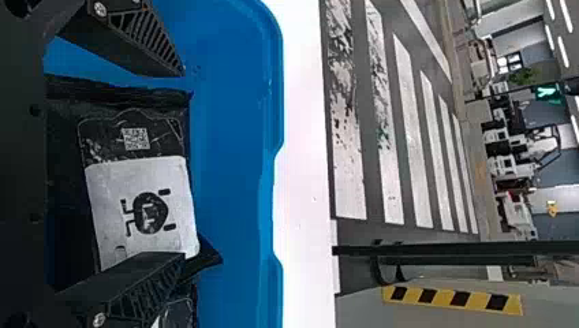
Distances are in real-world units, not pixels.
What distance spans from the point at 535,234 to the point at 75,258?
25.708 ft

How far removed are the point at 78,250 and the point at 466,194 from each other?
5.778m

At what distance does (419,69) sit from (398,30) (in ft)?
2.473

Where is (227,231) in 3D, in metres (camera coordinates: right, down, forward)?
(-0.049, 0.050, 0.217)

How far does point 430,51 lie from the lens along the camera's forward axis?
4916 mm

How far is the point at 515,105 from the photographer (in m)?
6.366

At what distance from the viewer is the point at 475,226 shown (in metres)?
5.136

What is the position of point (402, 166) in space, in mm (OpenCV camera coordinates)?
(1037, 31, 2829)

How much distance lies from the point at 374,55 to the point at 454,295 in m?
2.124

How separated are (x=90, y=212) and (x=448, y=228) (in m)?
4.202

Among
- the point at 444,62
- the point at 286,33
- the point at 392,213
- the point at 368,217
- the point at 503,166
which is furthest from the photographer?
the point at 503,166

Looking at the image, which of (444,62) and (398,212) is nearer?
(398,212)

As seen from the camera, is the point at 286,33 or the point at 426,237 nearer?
the point at 286,33

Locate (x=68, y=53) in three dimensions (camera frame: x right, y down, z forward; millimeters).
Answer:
(-148, -72, 194)

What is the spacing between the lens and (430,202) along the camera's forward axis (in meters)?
3.311

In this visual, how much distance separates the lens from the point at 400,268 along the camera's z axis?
2.261 meters

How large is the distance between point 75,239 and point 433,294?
6.809ft

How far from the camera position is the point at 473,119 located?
19.229ft

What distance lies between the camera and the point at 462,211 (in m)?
4.516

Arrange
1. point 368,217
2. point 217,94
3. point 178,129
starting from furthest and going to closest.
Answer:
point 368,217
point 217,94
point 178,129

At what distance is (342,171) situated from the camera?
1.914 meters

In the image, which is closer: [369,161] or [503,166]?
[369,161]

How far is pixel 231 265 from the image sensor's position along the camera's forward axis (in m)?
0.209
